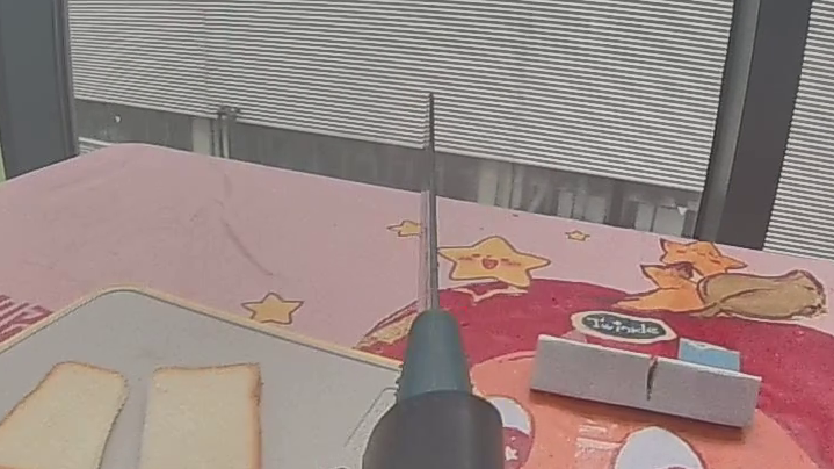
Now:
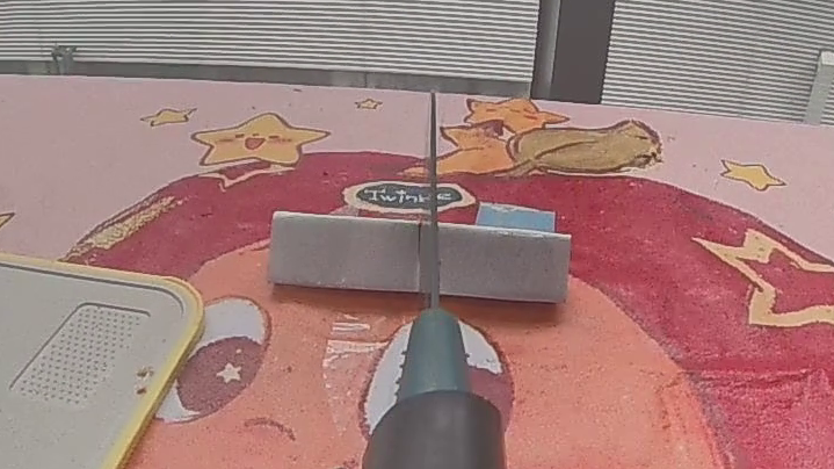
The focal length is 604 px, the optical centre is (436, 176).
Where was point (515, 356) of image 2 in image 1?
[712, 463]
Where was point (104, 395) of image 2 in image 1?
hidden
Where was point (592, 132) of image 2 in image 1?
[767, 280]
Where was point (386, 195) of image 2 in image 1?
[606, 324]
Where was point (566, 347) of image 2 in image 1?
[749, 461]
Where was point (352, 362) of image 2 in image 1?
[596, 455]
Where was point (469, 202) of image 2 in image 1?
[671, 337]
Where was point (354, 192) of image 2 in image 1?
[580, 318]
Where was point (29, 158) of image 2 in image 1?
[300, 251]
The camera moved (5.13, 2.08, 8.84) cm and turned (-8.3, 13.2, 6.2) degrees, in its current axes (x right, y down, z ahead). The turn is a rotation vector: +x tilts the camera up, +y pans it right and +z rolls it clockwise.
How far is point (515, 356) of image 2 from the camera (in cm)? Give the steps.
Same point in image 1: (712, 463)
Lens distortion: too large to triangulate
Depth ≈ 20.7 cm
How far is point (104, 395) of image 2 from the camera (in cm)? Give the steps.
Same point in image 1: hidden, so can't triangulate
Depth ≈ 17.1 cm
